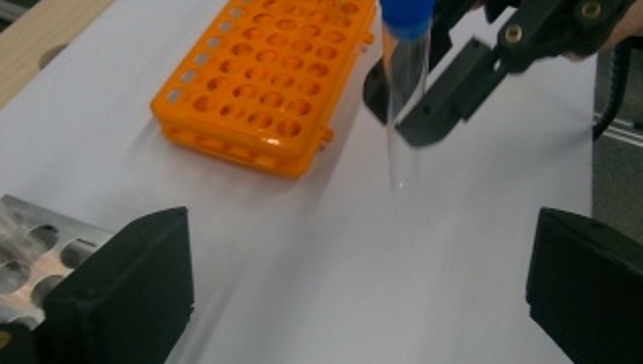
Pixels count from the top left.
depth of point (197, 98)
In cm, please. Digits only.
33.4
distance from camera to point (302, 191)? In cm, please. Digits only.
34.9
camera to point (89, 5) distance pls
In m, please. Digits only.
0.500
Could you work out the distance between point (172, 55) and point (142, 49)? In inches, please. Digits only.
1.2
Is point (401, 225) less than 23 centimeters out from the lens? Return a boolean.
False
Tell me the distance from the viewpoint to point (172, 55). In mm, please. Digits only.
429
